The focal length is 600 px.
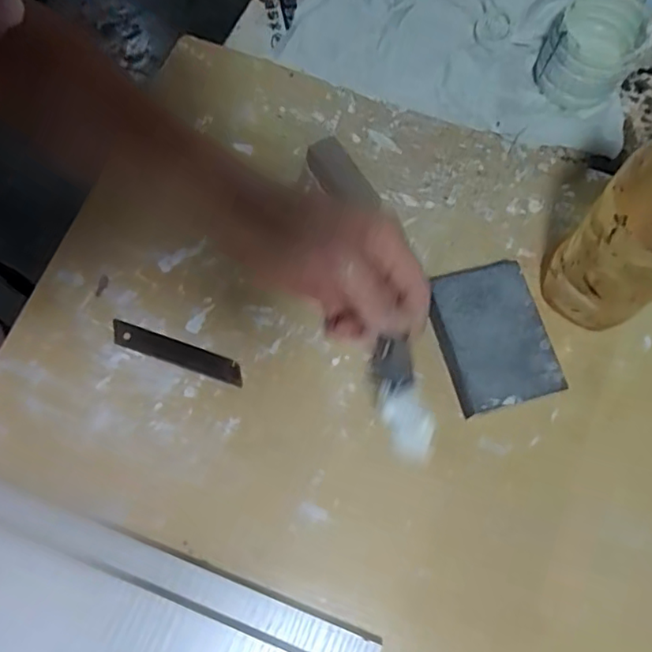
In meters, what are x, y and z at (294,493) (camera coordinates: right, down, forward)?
(-0.021, 0.112, 0.401)

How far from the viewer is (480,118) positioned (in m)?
0.514

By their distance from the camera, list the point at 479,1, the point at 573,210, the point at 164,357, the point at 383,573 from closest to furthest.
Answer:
the point at 383,573, the point at 164,357, the point at 573,210, the point at 479,1

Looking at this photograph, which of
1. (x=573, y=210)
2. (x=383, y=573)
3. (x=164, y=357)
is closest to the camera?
(x=383, y=573)

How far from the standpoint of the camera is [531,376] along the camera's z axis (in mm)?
408

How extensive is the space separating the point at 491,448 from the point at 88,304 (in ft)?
0.998

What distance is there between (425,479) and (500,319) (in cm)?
12.3

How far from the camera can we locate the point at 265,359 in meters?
0.430

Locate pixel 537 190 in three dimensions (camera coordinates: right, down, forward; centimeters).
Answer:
(17.0, -10.9, 48.3)

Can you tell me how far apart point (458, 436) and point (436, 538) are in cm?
6.9

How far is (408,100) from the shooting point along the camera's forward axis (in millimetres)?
512

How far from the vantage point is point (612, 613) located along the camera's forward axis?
38.3cm

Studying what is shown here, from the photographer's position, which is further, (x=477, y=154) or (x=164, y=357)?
(x=477, y=154)

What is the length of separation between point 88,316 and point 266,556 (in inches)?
8.21

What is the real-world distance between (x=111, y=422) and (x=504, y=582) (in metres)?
0.281

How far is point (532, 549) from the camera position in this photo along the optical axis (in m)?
0.396

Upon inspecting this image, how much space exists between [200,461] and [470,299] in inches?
8.54

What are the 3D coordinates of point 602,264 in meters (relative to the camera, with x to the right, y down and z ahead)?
(0.169, -0.037, 0.367)

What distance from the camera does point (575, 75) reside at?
0.492m

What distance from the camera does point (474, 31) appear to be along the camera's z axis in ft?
1.809

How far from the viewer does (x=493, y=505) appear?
1.326ft

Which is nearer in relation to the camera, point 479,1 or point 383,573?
point 383,573

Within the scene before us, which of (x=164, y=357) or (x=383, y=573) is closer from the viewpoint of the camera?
(x=383, y=573)
